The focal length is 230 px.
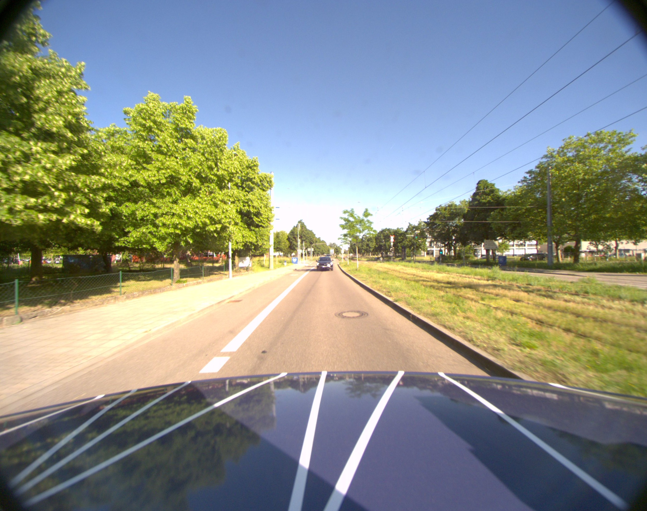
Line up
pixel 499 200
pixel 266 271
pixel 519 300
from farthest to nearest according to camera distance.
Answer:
pixel 499 200, pixel 266 271, pixel 519 300

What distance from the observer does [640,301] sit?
7683 mm

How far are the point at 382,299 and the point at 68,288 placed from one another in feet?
48.7

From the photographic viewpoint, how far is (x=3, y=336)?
15.6 feet

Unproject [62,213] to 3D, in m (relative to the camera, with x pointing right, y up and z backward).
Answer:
(-5.99, 1.01, -5.18)

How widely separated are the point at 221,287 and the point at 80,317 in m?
5.78

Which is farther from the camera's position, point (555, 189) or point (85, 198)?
point (555, 189)

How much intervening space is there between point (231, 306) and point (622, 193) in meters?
37.3

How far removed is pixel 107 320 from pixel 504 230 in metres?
39.1

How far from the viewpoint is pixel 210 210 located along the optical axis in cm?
1020

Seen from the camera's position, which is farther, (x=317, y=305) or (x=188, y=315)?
(x=317, y=305)

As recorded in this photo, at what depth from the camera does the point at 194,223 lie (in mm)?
9936

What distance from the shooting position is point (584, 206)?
23415 mm

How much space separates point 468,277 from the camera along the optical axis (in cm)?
1665

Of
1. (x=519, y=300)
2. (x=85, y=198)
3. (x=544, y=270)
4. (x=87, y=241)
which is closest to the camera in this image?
(x=85, y=198)

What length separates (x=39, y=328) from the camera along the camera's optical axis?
5302 millimetres

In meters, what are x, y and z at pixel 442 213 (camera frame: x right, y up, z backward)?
(24.45, 9.18, -47.14)

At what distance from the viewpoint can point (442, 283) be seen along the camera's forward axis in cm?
1358

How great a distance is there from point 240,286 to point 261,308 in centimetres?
545

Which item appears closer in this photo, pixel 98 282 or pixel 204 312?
pixel 204 312

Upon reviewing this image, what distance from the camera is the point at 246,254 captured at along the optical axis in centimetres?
2034

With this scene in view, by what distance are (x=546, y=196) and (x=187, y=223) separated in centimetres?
4150

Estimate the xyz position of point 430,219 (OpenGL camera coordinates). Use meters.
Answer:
(23.83, 8.73, -51.34)
